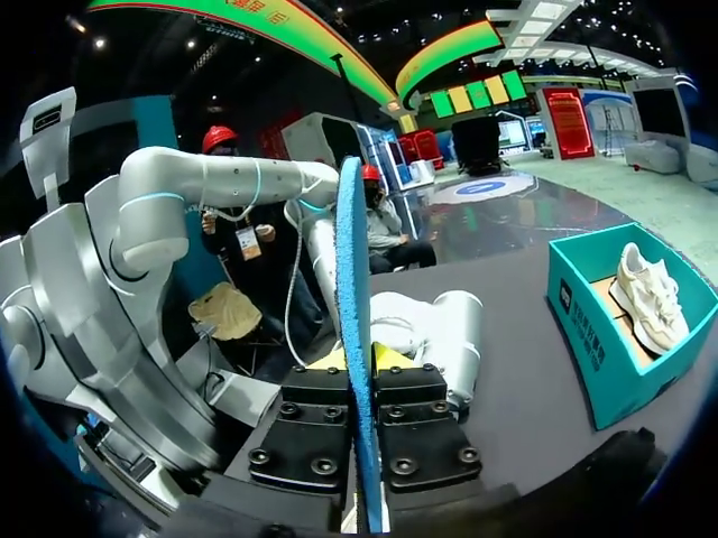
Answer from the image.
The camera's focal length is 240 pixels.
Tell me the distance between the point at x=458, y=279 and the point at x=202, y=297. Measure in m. 2.161 metres
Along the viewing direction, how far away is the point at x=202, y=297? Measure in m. 1.836 metres
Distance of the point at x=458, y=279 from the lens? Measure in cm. 68.2 centimetres
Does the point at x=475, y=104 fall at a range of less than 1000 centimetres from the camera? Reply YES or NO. YES
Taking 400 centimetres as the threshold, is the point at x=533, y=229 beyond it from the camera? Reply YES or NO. NO
